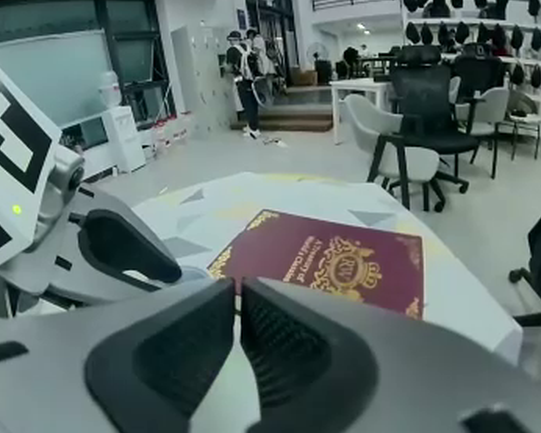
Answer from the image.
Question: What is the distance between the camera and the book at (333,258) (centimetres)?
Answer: ~26.5 centimetres

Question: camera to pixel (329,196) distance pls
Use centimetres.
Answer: ~45.9 centimetres

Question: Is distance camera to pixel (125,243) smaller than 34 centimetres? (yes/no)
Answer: yes

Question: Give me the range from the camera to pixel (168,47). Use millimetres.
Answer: ~2810 millimetres

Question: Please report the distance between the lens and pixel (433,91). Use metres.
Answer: ~1.527 metres

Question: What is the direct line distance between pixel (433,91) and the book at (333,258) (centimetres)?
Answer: ~203.4 centimetres

